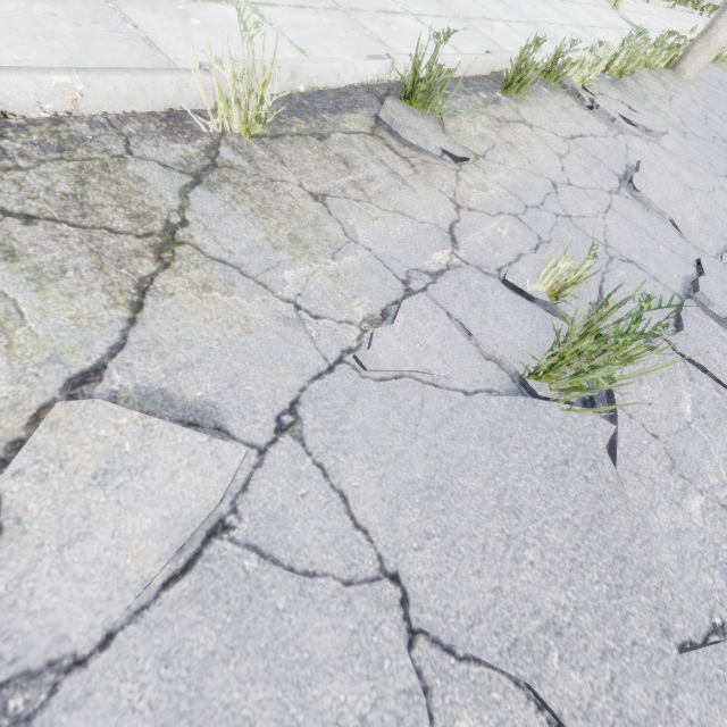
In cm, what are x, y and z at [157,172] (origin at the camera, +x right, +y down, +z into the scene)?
(-88, -82, 156)

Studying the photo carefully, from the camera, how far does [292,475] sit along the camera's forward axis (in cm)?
111

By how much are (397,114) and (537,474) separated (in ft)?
7.35

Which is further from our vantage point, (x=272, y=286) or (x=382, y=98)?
(x=382, y=98)

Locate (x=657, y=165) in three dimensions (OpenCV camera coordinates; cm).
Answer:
(308, -208, 381)

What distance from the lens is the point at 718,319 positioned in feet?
8.18

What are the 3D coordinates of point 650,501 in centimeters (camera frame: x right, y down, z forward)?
(115, 55, 145)

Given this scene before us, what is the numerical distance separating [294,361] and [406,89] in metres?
2.33

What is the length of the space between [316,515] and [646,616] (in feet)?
3.57

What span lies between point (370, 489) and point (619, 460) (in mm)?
1075

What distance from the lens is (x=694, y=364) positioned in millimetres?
2082

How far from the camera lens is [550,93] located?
154 inches

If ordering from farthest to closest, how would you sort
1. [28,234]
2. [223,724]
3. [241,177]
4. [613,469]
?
1. [241,177]
2. [613,469]
3. [28,234]
4. [223,724]

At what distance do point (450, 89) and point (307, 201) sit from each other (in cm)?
225

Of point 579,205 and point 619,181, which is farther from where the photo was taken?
point 619,181

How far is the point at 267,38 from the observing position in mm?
2500

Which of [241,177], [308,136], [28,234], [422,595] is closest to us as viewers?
[422,595]

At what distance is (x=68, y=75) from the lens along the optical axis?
4.84ft

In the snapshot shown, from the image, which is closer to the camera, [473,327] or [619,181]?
[473,327]

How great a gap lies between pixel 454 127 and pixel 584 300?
1637 mm

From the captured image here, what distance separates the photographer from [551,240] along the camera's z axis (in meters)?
2.32

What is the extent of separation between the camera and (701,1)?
61.5 ft

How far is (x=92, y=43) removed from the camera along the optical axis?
1862 mm
